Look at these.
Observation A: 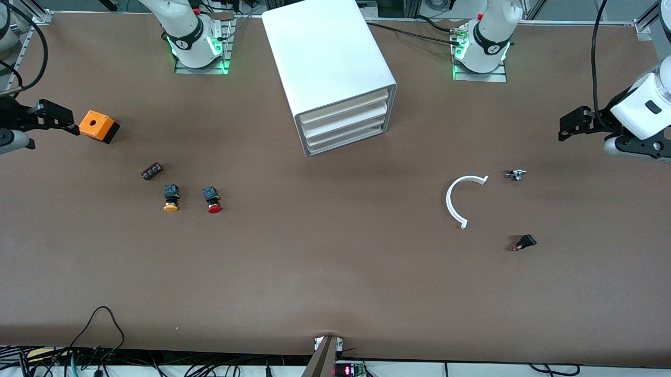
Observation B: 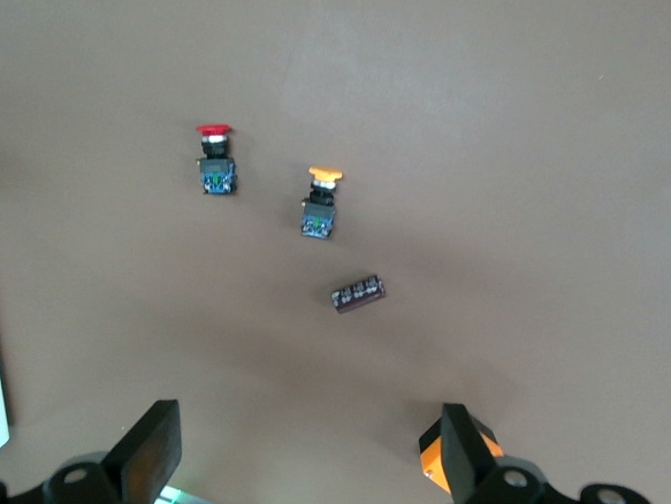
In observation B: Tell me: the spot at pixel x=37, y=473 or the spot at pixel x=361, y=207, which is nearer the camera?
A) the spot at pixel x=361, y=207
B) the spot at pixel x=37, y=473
A
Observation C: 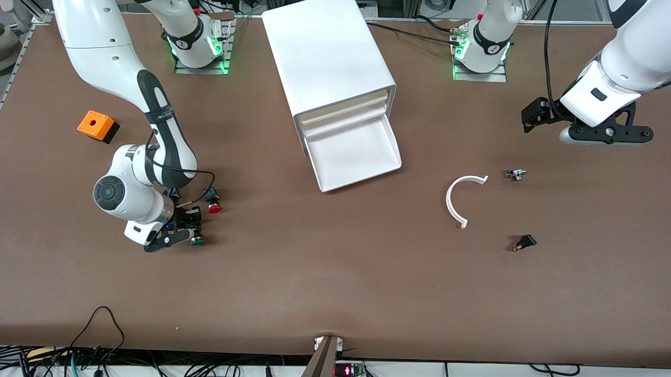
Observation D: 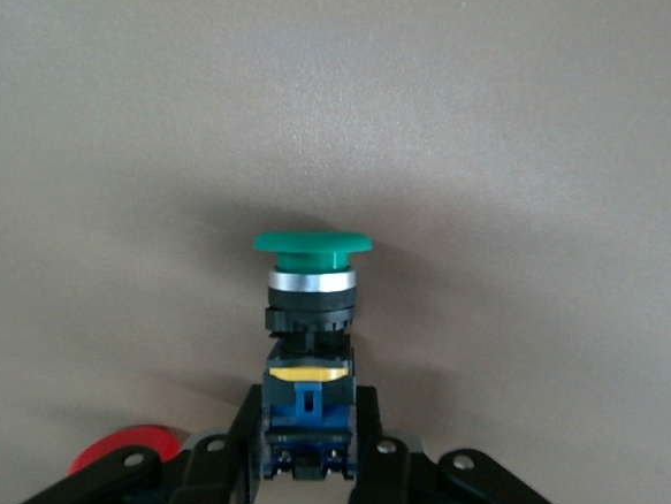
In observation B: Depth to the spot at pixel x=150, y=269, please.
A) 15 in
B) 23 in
B
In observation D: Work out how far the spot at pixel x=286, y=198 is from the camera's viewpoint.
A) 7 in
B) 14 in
A
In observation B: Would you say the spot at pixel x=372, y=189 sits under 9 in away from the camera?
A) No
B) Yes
A
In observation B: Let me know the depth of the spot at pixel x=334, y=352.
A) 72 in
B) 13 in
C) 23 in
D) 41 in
C
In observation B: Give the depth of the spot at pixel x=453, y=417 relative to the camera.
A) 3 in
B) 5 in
B
